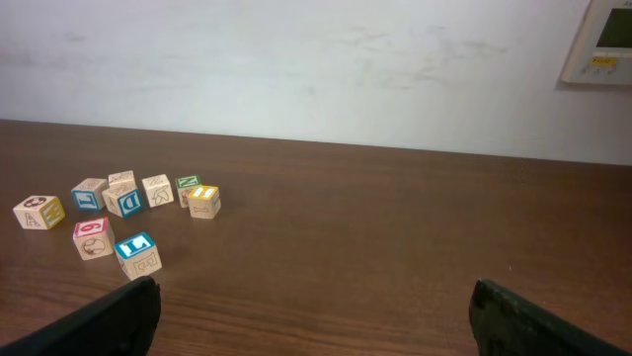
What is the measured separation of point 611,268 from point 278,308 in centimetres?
36.3

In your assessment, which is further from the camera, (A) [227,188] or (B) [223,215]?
(A) [227,188]

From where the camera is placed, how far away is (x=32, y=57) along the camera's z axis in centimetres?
63.2

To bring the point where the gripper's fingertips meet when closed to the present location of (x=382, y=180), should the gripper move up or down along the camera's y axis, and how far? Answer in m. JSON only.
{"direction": "up", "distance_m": 0.029}

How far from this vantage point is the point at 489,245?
376 millimetres

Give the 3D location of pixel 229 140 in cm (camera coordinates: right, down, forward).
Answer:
(-16.4, -7.0, 63.1)

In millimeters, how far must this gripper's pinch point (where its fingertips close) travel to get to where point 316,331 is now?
203

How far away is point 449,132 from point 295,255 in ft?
1.311

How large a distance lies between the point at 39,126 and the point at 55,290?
544 millimetres

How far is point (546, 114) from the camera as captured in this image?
1.814 ft

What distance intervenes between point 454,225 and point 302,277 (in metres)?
0.211

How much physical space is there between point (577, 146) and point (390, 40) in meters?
0.391

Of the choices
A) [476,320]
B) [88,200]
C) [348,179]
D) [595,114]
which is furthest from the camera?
[595,114]

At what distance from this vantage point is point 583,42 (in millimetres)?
487

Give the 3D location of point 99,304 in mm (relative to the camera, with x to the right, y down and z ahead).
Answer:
(-49, 29, 73)

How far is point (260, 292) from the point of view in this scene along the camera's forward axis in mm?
308

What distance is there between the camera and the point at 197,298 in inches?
11.79

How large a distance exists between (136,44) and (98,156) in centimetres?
22.0

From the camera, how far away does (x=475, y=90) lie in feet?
1.808

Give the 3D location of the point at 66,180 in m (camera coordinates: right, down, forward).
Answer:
(-0.374, 0.006, 0.481)

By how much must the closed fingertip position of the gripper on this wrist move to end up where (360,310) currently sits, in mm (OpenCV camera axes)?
(44, 87, 198)

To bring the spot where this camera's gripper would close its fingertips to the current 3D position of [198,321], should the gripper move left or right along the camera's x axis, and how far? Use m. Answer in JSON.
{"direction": "left", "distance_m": 0.099}

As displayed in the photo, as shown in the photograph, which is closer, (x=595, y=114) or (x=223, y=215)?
(x=223, y=215)

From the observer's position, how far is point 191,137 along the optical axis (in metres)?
0.636

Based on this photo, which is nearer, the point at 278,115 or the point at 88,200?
the point at 88,200

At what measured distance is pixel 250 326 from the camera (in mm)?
275

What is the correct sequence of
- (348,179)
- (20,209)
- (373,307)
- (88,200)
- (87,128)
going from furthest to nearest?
1. (87,128)
2. (348,179)
3. (88,200)
4. (20,209)
5. (373,307)
